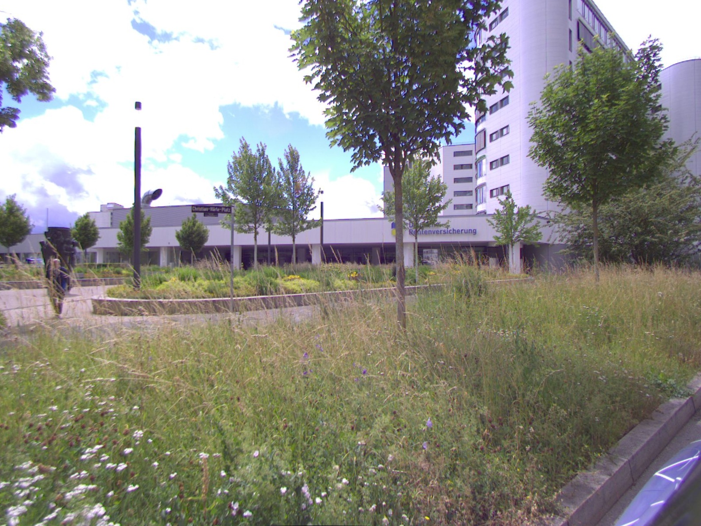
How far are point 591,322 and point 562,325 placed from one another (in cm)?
43

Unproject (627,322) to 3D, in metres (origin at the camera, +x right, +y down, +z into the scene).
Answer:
(3.95, 0.82, 6.55)

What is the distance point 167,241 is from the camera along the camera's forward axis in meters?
50.2

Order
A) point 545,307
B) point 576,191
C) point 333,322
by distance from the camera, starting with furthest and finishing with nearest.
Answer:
point 576,191 > point 545,307 > point 333,322

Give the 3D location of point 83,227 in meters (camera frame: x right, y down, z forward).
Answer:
(-22.49, -2.86, 35.07)

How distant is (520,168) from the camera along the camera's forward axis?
1912 inches

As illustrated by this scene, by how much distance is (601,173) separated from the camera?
11.2 meters

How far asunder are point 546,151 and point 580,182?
140cm

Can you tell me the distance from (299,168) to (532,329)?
18.8 metres

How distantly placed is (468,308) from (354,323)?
7.76 ft

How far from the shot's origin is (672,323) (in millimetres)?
7138

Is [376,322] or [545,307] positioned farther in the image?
[545,307]

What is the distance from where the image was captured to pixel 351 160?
627 centimetres

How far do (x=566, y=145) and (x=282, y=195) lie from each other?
37.8 feet

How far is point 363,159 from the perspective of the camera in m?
6.34

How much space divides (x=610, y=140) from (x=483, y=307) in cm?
586

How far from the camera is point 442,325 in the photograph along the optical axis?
655 cm

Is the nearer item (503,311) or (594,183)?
(503,311)

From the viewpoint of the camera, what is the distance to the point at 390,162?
5927 millimetres

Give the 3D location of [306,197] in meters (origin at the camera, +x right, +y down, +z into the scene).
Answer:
(-2.30, -3.28, 22.65)

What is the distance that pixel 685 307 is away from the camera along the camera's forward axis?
7610 millimetres

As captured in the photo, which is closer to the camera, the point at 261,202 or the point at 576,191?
the point at 576,191

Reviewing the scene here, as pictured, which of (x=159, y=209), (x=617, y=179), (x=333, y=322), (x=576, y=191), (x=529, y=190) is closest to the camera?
(x=333, y=322)
